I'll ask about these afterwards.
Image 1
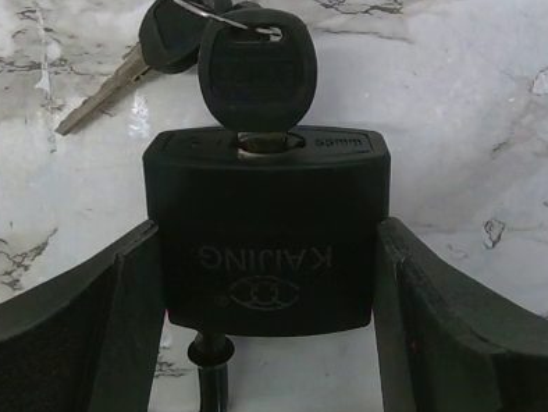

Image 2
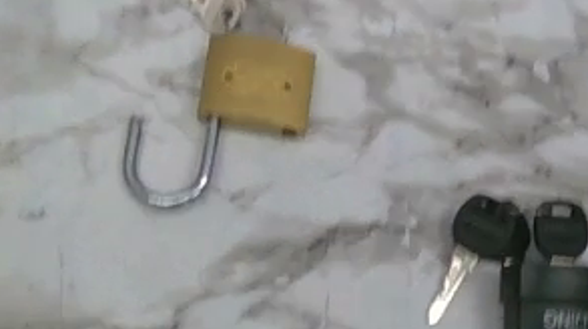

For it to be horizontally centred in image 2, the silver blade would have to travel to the left.
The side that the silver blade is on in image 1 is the left.
